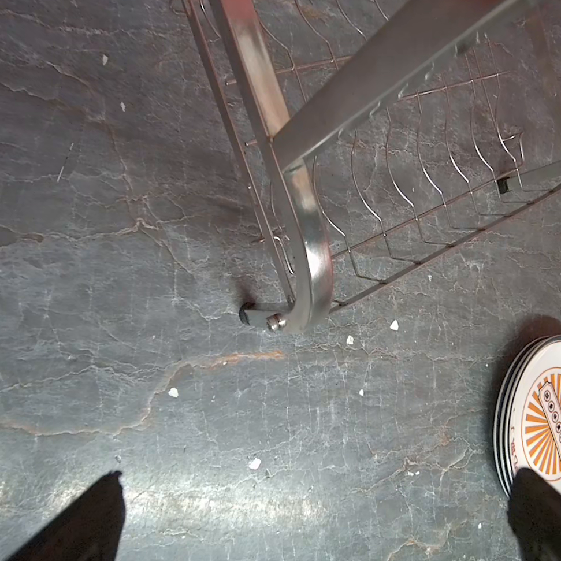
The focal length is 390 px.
The estimated depth of the dish rack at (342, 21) from the camera is 34.2 centimetres.
Looking down the gripper's axis, the fingertips are behind the plate at (554, 423) by 24.2 centimetres.
The side offset from the fingertips to the plate at (554, 423) works out to 25.9 centimetres right.
